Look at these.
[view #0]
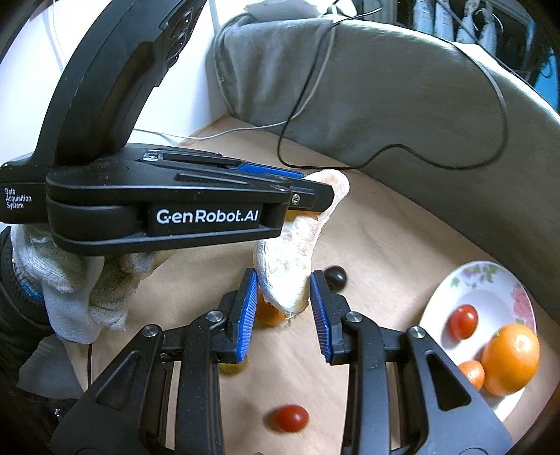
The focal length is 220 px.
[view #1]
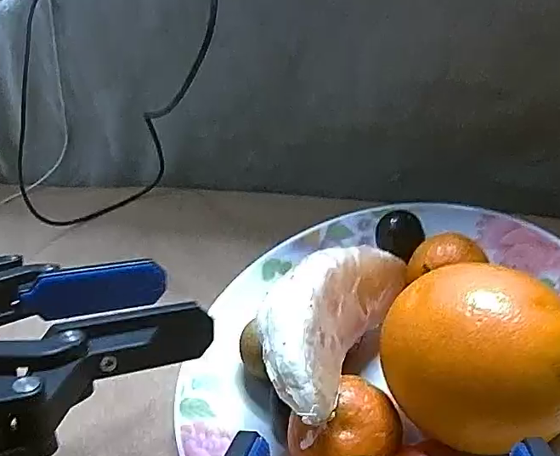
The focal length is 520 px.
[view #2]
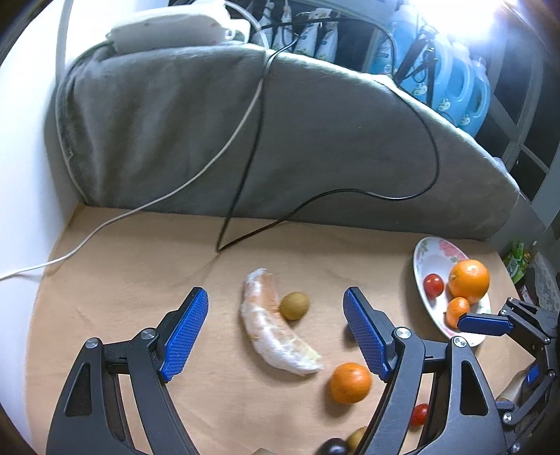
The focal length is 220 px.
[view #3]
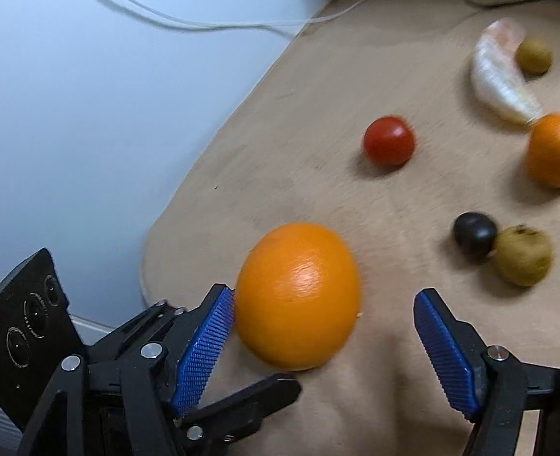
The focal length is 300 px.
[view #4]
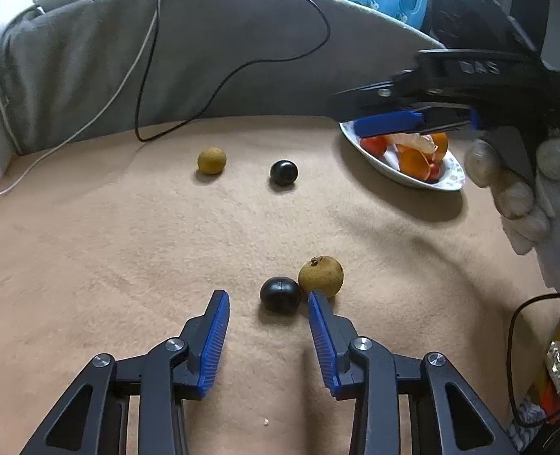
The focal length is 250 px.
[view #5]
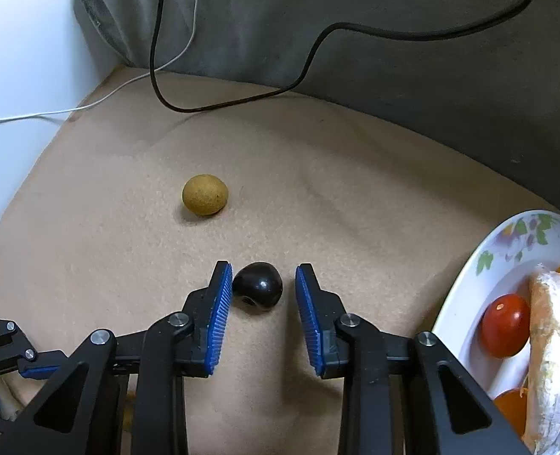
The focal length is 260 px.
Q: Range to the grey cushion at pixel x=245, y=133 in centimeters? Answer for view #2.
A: The depth is 18.0 cm.
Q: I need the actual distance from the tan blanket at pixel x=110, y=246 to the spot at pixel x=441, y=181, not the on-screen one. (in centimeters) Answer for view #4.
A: Roughly 35.0 cm in a straight line.
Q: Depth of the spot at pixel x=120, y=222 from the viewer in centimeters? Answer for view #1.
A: Somewhere near 38.8 cm.
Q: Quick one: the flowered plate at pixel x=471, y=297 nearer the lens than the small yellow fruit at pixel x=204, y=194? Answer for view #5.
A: Yes.
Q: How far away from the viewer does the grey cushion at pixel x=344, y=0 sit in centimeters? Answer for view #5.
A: Close to 10.5 cm.
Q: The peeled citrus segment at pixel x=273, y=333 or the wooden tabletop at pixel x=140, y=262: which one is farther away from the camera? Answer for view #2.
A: The wooden tabletop, it's more distant.
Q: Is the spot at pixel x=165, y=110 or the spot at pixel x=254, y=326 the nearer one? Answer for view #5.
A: Closer: the spot at pixel x=254, y=326
